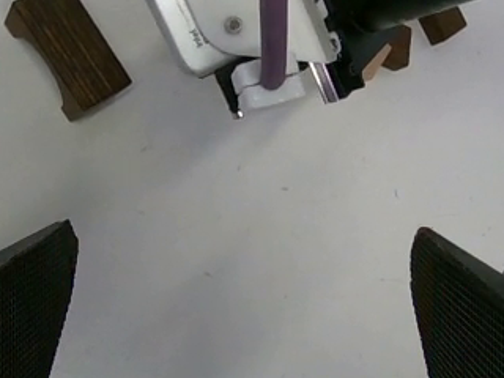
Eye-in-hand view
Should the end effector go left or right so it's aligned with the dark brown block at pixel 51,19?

left

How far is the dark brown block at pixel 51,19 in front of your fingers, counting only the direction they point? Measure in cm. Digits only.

15.5

